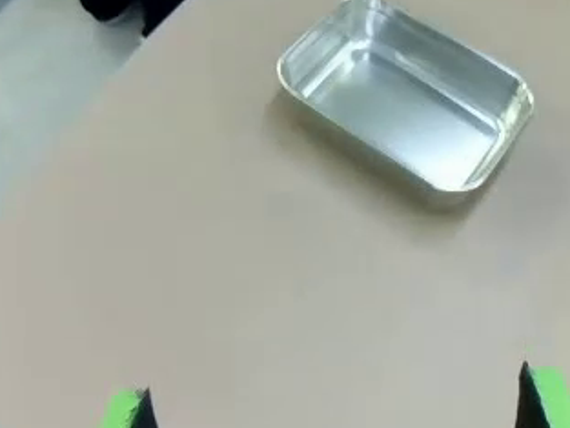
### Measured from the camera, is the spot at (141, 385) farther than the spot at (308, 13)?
no

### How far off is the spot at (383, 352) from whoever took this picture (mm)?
About 462 mm from the camera.

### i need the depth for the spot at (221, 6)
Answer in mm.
The spot at (221, 6) sits about 603 mm away.

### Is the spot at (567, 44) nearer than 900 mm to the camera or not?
yes

